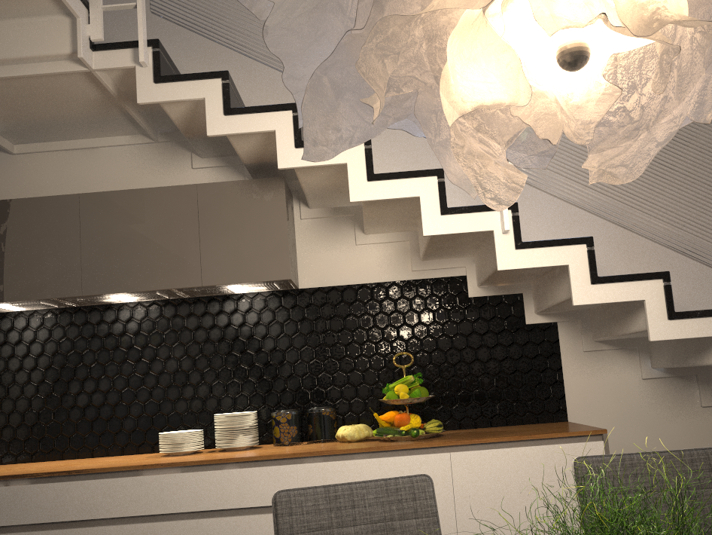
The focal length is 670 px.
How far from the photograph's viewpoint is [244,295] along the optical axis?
12.0 feet

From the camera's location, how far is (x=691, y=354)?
3064 millimetres

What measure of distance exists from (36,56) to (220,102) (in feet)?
2.65

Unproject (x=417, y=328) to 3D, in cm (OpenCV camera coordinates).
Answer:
(33, 33, 360)

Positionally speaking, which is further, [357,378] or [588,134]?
[357,378]

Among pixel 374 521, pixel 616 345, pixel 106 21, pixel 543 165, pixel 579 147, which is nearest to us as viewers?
pixel 543 165

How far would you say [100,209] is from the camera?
3.41 metres

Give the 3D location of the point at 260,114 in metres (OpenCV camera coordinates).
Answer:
(-0.41, -0.65, 2.90)

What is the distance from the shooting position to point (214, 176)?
380 centimetres

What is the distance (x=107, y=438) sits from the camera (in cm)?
355

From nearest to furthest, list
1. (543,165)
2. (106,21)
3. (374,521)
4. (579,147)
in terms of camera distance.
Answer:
(543,165) → (374,521) → (579,147) → (106,21)

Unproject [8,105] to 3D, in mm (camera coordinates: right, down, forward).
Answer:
(-1708, -795, 3351)

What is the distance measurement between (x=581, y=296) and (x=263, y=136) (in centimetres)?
157

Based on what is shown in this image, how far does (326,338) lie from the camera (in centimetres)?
360

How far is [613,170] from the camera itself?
116cm

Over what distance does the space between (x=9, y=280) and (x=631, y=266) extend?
3.26 m

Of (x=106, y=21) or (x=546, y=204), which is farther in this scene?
(x=106, y=21)

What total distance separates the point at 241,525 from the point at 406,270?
1578 mm

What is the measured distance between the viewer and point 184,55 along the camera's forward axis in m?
3.93

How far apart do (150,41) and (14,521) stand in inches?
86.6

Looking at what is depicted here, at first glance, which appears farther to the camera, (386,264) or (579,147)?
(386,264)

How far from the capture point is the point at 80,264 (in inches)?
132

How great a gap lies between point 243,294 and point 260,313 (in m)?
0.14
